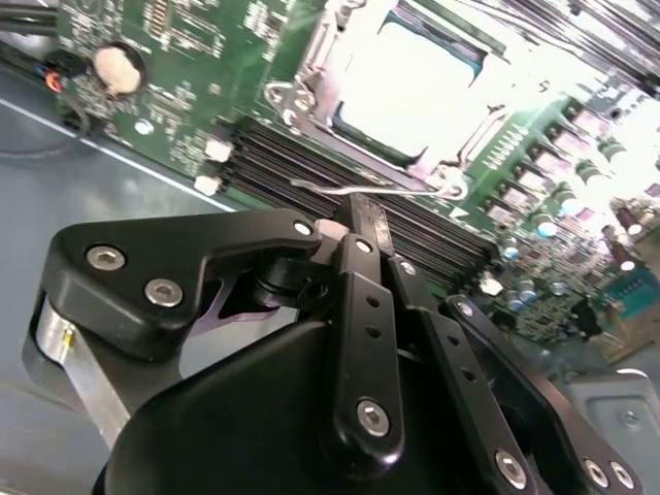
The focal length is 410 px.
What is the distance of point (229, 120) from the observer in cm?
19.0

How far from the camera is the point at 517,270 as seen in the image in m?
0.220

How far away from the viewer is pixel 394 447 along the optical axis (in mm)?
63

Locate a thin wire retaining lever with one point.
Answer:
(392, 191)

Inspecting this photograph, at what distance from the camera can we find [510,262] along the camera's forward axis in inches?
8.51

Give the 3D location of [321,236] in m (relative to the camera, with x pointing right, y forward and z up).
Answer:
(-0.002, 0.120, 0.002)

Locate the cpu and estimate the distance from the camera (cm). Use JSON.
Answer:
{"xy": [414, 87], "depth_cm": 16.1}

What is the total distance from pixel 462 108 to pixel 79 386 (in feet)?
0.514

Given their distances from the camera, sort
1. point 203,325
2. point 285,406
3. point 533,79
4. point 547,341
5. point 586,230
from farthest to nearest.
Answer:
1. point 547,341
2. point 586,230
3. point 533,79
4. point 203,325
5. point 285,406

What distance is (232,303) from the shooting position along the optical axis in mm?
109

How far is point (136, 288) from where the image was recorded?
0.235 ft

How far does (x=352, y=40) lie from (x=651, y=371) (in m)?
0.202

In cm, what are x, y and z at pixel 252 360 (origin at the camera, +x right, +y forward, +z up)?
(-1.4, 7.4, -2.1)

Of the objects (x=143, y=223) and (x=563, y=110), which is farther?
(x=563, y=110)

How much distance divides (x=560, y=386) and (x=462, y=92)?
0.493 feet

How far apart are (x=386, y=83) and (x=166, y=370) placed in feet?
0.440

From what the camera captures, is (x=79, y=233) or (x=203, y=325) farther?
(x=203, y=325)

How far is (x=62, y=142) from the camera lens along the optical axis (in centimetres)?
19.4

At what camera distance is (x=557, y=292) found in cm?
22.1

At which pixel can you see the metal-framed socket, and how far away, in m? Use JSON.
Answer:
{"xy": [309, 98], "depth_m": 0.173}
